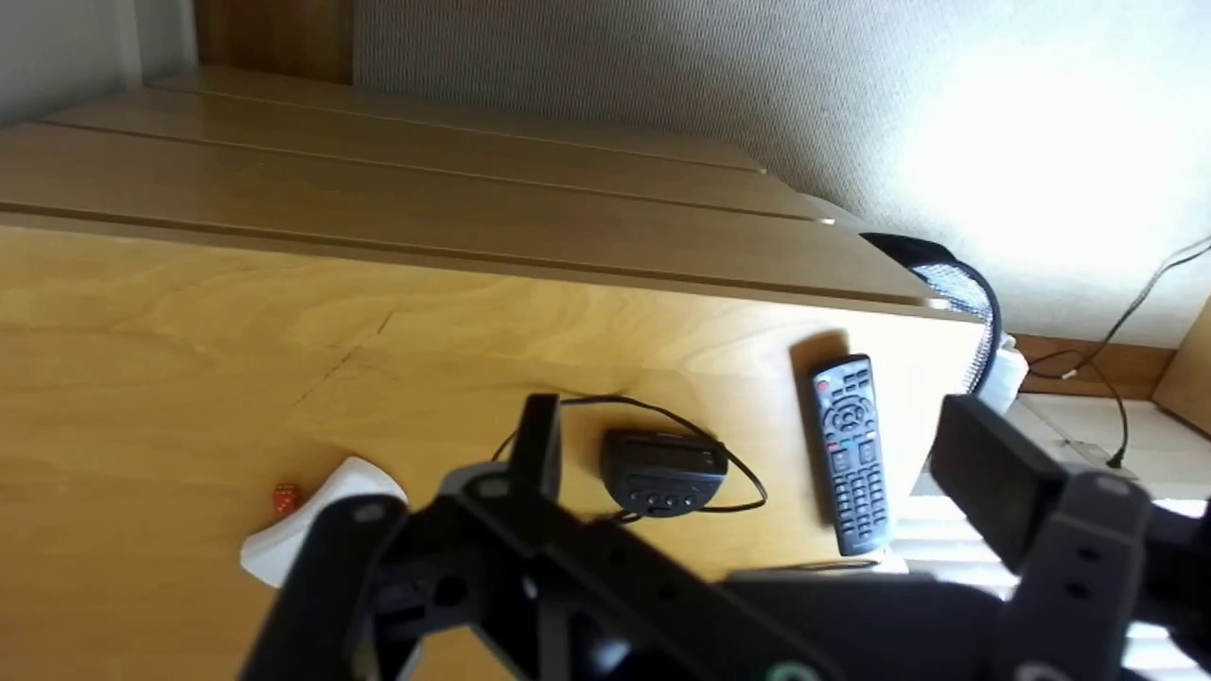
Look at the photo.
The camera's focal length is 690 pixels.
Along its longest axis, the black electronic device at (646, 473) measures 4 inches.
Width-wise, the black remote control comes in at 2 inches.
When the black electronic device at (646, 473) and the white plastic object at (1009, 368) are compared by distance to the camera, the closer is the black electronic device.
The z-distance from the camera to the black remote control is 21 inches.
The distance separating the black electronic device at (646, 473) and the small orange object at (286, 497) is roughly 11 inches.
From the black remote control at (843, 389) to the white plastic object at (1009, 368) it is 31 inches.
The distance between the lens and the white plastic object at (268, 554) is 21 inches.
